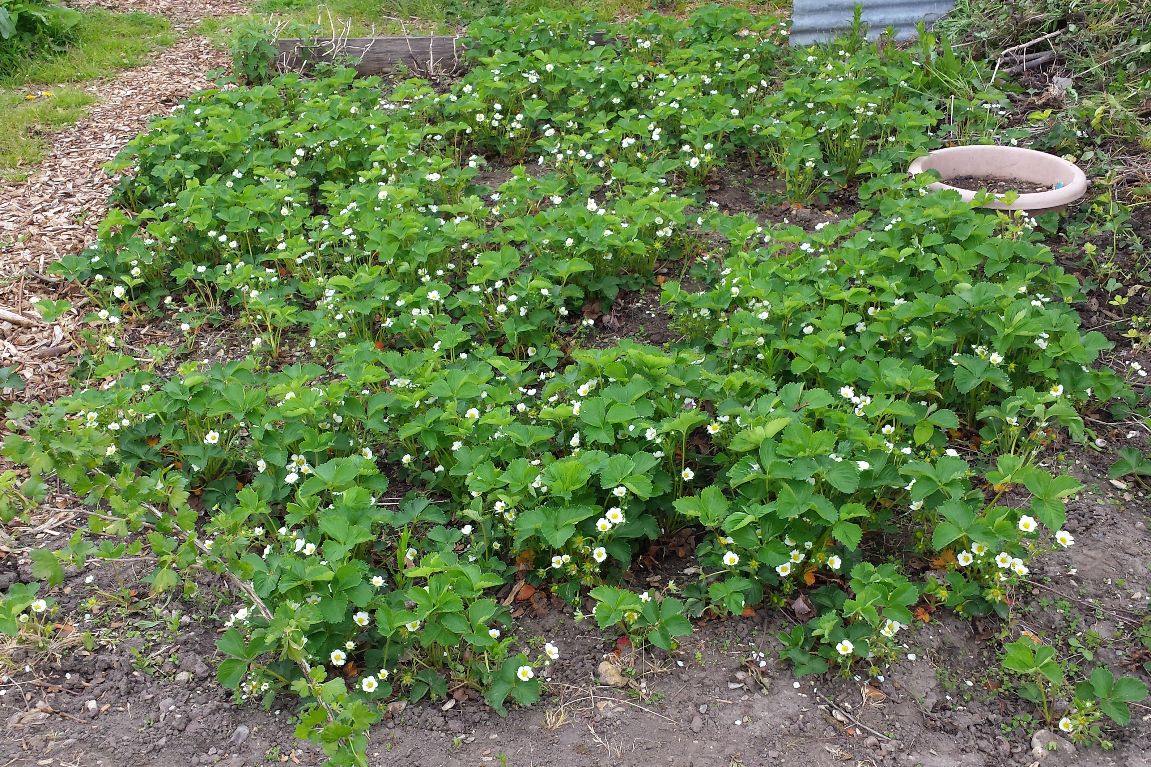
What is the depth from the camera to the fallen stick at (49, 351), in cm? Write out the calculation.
Edges: (26, 357), (75, 346)
Actual span parallel to the image plane ≈ 24.4 cm
Span in pixels = sqrt((75 - 26)^2 + (357 - 346)^2) = 50 px
Focal length ≈ 840 px
Distance = focal length * actual span / span in pixels = 840 * 24.4 / 50 = 409.9 cm
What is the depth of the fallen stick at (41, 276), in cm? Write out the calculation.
Edges: (24, 268), (57, 284)
Actual span parallel to the image plane ≈ 20.1 cm
Span in pixels = sqrt((57 - 24)^2 + (284 - 268)^2) = 37 px
Distance = focal length * actual span / span in pixels = 840 * 20.1 / 37 = 456.3 cm
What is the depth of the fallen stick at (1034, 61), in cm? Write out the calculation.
Edges: (1003, 70), (1056, 52)
Actual span parallel to the image plane ≈ 36.4 cm
Span in pixels = sqrt((1056 - 1003)^2 + (70 - 52)^2) = 56 px
Distance = focal length * actual span / span in pixels = 840 * 36.4 / 56 = 546.0 cm
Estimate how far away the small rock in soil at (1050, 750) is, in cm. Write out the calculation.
Edges: (1031, 747), (1075, 747)
Actual span parallel to the image plane ≈ 11.8 cm
Span in pixels = 1075 - 1031 = 44 px
Distance = focal length * actual span / span in pixels = 840 * 11.8 / 44 = 225.3 cm
